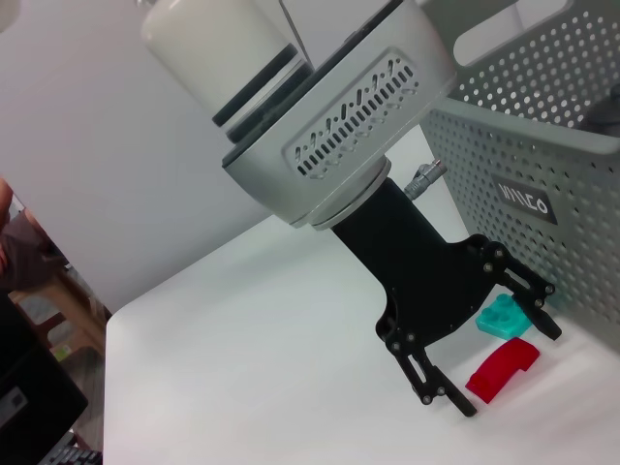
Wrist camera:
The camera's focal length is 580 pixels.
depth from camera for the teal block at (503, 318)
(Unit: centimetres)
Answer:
The teal block at (503, 318) sits about 39.9 centimetres away.
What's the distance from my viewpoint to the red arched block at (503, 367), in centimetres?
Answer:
That's 36.2 centimetres.
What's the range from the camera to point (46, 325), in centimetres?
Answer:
I'd estimate 239.5 centimetres.
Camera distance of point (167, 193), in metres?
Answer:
Roughly 0.729 metres from the viewpoint.
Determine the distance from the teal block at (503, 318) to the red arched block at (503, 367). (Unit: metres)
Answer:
~0.046 metres
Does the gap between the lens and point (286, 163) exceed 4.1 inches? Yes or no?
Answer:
yes
